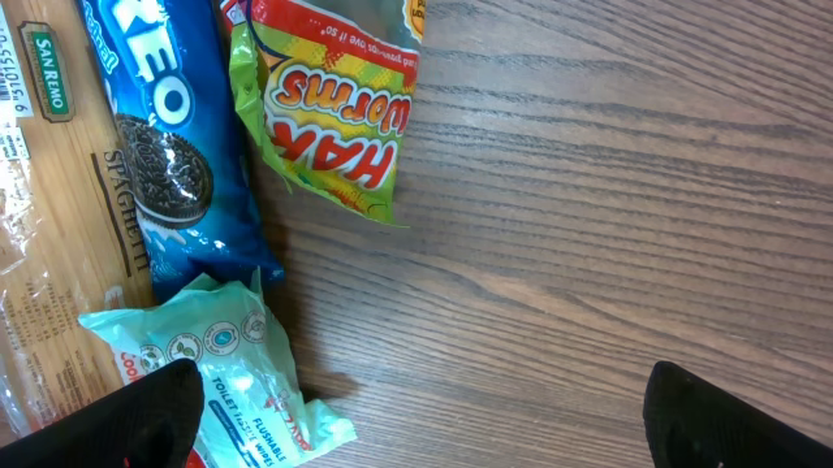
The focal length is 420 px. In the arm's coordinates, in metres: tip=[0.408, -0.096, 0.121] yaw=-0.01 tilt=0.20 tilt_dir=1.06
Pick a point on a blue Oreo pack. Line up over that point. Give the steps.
Blue Oreo pack: at (154, 38)
Where the gripper would land: (393, 231)
Gap right in the picture ≈ -0.088 m
Gap up in the picture ≈ 0.084 m
Picture right, in the arm's axes = (cos(yaw), sin(yaw)) = (cos(-0.01), sin(-0.01)) = (1.000, -0.010)
Picture up, in the arm's axes = (-sin(yaw), cos(yaw)) = (0.010, 1.000)
Move = gap right × picture right + gap up × picture up = -0.088 × (1.000, -0.010) + 0.084 × (0.010, 1.000) = (-0.087, 0.085) m
New position = tip + move = (0.408, -0.096) + (-0.087, 0.085) = (0.321, -0.011) m
Distance to move = √((-0.087)² + 0.085²) = 0.122 m
Lined up before moving (within 0.02 m)? 0.122 ≥ 0.02, so no
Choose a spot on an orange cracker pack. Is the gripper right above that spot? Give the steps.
Orange cracker pack: at (326, 52)
Where the gripper would land: (393, 231)
Gap right in the picture ≈ -0.023 m
Gap up in the picture ≈ 0.077 m
Picture right, in the arm's axes = (cos(yaw), sin(yaw)) = (cos(-0.01), sin(-0.01)) = (1.000, -0.010)
Picture up, in the arm's axes = (-sin(yaw), cos(yaw)) = (0.010, 1.000)
Move = gap right × picture right + gap up × picture up = -0.023 × (1.000, -0.010) + 0.077 × (0.010, 1.000) = (-0.022, 0.077) m
New position = tip + move = (0.408, -0.096) + (-0.022, 0.077) = (0.386, -0.019) m
Distance to move = √((-0.022)² + 0.077²) = 0.080 m
Lined up (within 0.02 m)? 0.080 ≥ 0.02, so no
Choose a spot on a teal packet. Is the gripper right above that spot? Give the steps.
Teal packet: at (215, 326)
Where the gripper would land: (393, 231)
Gap right in the picture ≈ -0.077 m
Gap up in the picture ≈ -0.029 m
Picture right, in the arm's axes = (cos(yaw), sin(yaw)) = (cos(-0.01), sin(-0.01)) = (1.000, -0.010)
Picture up, in the arm's axes = (-sin(yaw), cos(yaw)) = (0.010, 1.000)
Move = gap right × picture right + gap up × picture up = -0.077 × (1.000, -0.010) + (-0.029) × (0.010, 1.000) = (-0.077, -0.028) m
New position = tip + move = (0.408, -0.096) + (-0.077, -0.028) = (0.331, -0.124) m
Distance to move = √((-0.077)² + (-0.028)²) = 0.082 m
Lined up (within 0.02 m)? 0.082 ≥ 0.02, so no
